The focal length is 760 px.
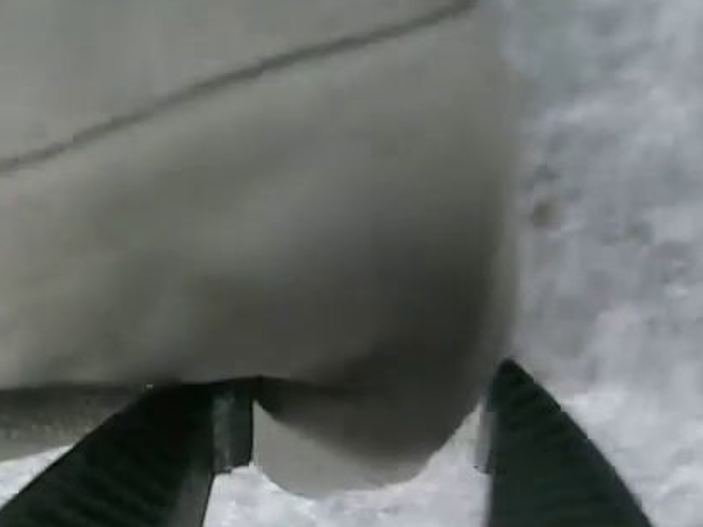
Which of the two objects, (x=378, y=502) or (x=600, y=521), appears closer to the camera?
(x=600, y=521)

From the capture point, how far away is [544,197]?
105 mm

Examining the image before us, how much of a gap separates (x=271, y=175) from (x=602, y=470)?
5.6 cm

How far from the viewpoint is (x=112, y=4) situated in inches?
3.48

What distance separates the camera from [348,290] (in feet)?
0.361

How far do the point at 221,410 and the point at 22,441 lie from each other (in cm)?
3.8

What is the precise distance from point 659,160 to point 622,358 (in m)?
0.035

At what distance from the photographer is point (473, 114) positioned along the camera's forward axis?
9.5cm

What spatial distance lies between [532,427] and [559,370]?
1.9 cm

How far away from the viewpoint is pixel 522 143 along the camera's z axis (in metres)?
0.099

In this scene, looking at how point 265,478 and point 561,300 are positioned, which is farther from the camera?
point 265,478

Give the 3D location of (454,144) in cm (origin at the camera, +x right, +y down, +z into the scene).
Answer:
(1.3, -1.5, 9.7)

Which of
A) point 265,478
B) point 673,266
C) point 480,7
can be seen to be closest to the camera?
point 480,7

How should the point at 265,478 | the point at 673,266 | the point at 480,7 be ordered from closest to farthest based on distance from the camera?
1. the point at 480,7
2. the point at 673,266
3. the point at 265,478

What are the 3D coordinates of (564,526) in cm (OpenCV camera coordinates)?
(2.4, 3.0, 9.0)

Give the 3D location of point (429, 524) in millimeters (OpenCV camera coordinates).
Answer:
(15, 50, 148)

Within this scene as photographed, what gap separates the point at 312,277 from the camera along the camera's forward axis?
4.26 inches

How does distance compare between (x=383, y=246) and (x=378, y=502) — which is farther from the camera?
(x=378, y=502)

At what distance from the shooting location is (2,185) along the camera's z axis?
101 mm

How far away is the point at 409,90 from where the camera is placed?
0.305 feet

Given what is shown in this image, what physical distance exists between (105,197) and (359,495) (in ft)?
0.250

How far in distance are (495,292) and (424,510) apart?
0.183 ft

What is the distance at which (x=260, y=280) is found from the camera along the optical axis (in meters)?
0.108
